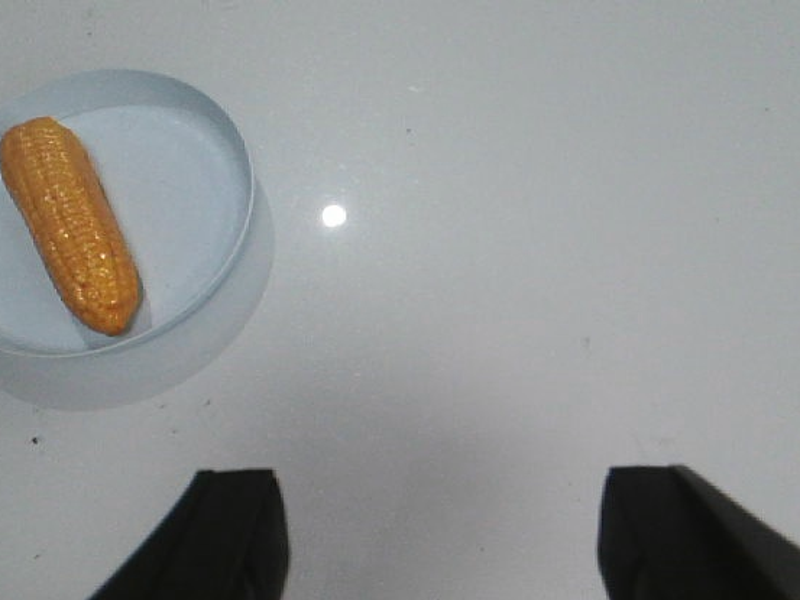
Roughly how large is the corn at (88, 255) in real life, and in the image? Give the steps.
Physical span ~ 12.6 cm
Opposite edges: (23, 123), (124, 328)
Span in the image = sqrt((124 - 23)**2 + (328 - 123)**2) = 229 px
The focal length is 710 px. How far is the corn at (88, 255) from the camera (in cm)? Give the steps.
Distance from the camera = focal length * physical span / span in the image = 710 * 12.6 / 229 = 39.1 cm
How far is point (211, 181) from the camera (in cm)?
41.9
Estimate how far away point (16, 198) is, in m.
0.38
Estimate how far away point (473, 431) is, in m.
0.36
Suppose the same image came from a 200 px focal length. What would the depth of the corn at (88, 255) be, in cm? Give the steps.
Distance from the camera = focal length * physical span / span in the image = 200 * 12.6 / 229 = 11.0 cm
